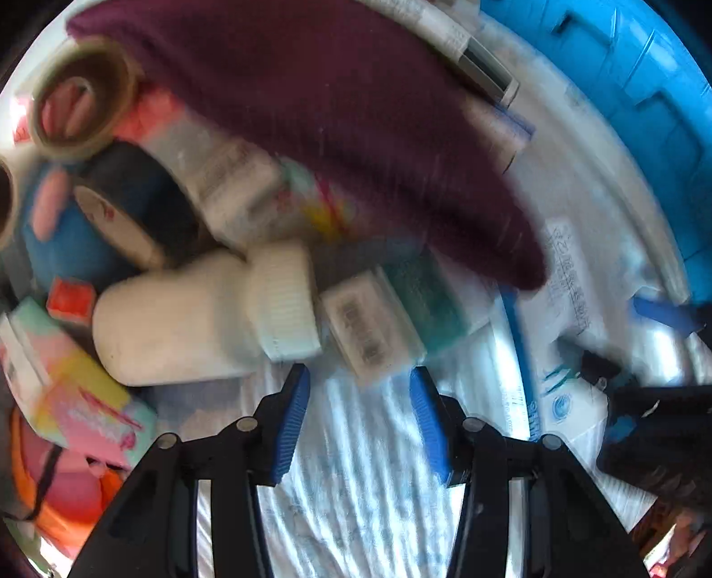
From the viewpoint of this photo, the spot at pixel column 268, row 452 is 0.07 m away.
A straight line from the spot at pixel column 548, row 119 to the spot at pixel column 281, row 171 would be 0.23 m long.
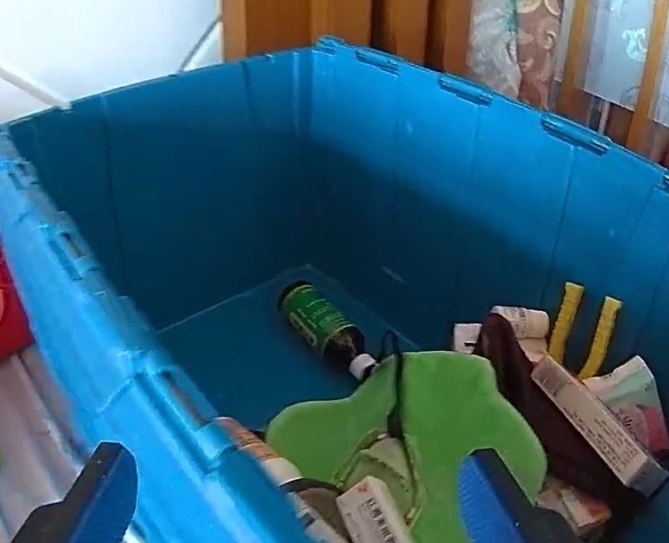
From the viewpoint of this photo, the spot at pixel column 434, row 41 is 0.89 m away.
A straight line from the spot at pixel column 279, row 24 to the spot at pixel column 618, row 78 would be 0.89 m long.
